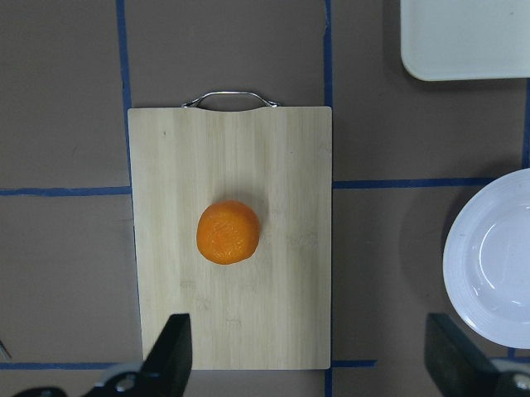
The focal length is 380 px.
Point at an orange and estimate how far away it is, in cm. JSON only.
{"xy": [228, 223], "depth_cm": 39.7}
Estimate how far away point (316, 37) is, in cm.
41.5
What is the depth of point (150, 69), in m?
0.430
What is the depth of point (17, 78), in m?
0.439
